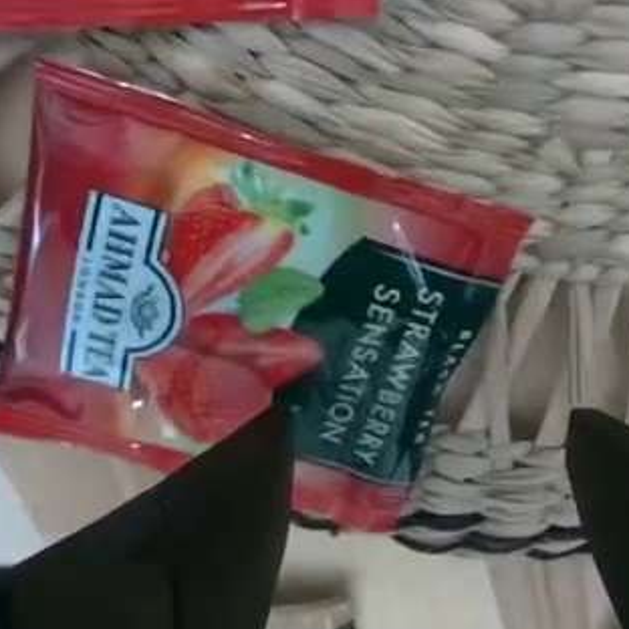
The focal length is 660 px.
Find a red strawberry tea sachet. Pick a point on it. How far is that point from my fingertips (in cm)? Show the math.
Where the fingertips would meet: pixel (433, 429), depth ≈ 10.9 cm
Red strawberry tea sachet: pixel (253, 275), depth ≈ 9.8 cm
Ahead = object depth − fingertip depth = 9.8 − 10.9 = -1.1 cm
Right of the fingertips ≈ -2.8 cm
Down from the fingertips ≈ -2.5 cm
Total distance = √(ahead² + right² + down²) = √((-1.1)² + (-2.8)² + (-2.5)²) = 3.9 cm
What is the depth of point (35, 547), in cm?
13.0
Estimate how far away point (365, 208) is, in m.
0.096
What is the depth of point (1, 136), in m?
0.098
